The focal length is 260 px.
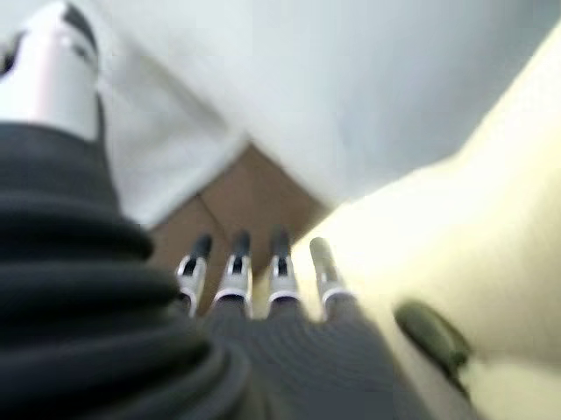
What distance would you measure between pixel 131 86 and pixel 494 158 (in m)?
0.469

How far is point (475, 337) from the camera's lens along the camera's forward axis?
0.391m

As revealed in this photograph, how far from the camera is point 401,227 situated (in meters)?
0.417

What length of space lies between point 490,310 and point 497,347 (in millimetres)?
57

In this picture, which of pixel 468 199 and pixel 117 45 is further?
pixel 468 199

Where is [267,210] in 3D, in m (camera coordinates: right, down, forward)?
(0.015, -0.001, 0.344)

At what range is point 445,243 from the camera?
39.9 cm

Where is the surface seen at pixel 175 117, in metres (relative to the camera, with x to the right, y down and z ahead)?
(-0.090, -0.105, 0.293)

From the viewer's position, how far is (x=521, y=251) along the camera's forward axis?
366 millimetres

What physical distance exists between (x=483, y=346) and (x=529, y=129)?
0.316 m

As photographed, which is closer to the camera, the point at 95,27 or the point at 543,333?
the point at 95,27

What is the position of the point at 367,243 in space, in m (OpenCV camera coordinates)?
(0.186, 0.054, 0.438)

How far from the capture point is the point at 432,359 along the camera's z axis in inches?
16.07

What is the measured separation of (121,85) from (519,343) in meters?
0.611

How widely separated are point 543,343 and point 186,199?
549mm

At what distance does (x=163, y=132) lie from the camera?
302 mm

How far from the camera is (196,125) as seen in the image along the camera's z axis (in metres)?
0.307

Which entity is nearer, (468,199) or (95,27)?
(95,27)

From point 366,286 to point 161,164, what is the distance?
14.99 inches

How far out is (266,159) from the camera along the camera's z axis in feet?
1.067

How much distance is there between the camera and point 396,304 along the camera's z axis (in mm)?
435
